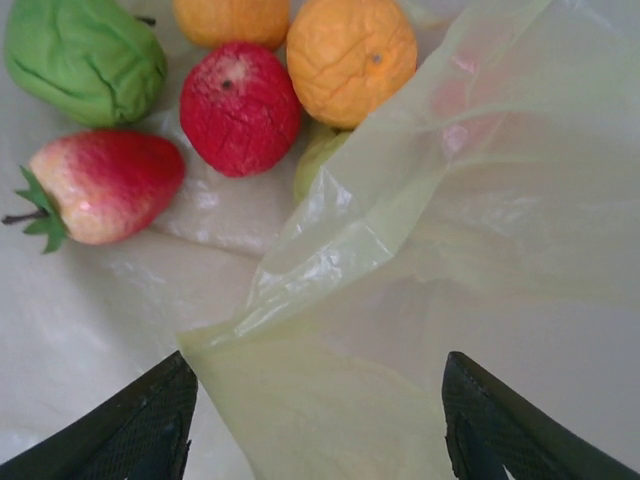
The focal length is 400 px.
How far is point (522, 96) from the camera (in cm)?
26.6
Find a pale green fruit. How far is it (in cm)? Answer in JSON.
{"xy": [327, 139], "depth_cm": 21.1}
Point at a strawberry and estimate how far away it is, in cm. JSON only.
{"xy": [101, 184], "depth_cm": 18.8}
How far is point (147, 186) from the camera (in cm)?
20.6
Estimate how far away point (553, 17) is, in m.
0.271
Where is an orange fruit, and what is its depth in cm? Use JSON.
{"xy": [352, 49], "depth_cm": 18.1}
